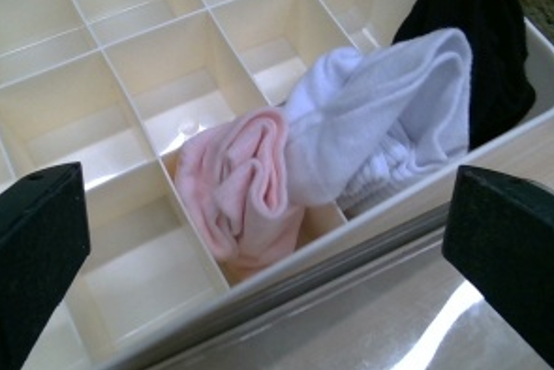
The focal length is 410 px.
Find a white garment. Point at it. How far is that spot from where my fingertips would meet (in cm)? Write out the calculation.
Where the fingertips would meet: at (274, 189), depth ≈ 11.2 cm
White garment: at (374, 107), depth ≈ 15.5 cm
Ahead = object depth - fingertip depth = 15.5 - 11.2 = 4.3 cm
Right of the fingertips ≈ 4.2 cm
Down from the fingertips ≈ -3.0 cm
Distance = sqrt(ahead^2 + right^2 + down^2) = sqrt(4.3^2 + 4.2^2 + (-3.0)^2) = 6.7 cm
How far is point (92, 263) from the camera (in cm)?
20.3
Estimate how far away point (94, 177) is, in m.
0.219
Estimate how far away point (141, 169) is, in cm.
17.7
